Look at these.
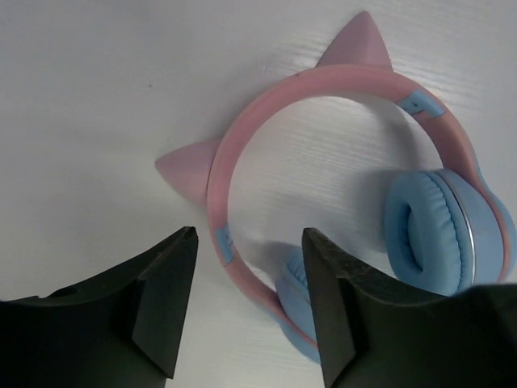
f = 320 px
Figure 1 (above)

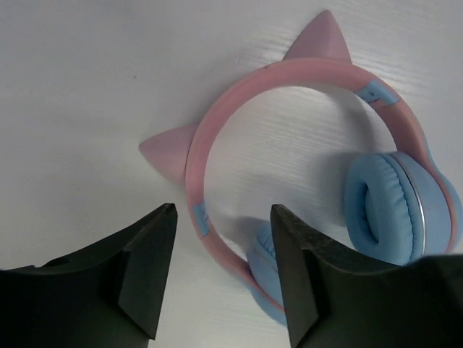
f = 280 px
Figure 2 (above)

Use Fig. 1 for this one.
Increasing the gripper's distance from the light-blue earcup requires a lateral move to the left.
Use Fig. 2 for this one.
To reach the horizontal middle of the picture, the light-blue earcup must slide left.
